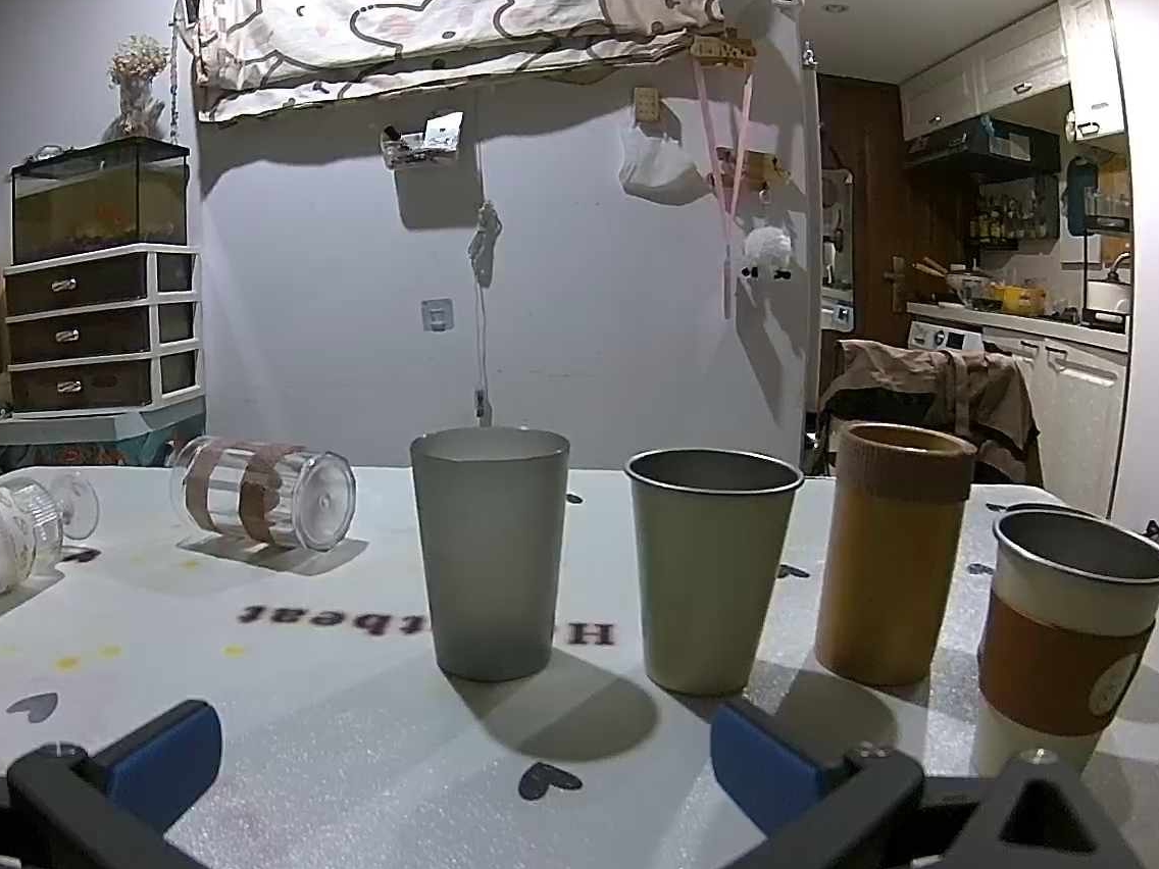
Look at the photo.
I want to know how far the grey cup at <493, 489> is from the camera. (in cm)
Approximately 32.5 cm
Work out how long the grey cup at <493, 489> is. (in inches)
Approximately 4.8 in
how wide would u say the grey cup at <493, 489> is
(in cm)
Approximately 6.3 cm
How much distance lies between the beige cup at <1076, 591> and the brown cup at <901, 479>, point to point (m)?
Approximately 0.112 m
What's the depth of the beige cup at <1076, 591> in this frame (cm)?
Approximately 19.7 cm
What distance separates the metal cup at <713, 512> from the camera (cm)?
Approximately 29.9 cm
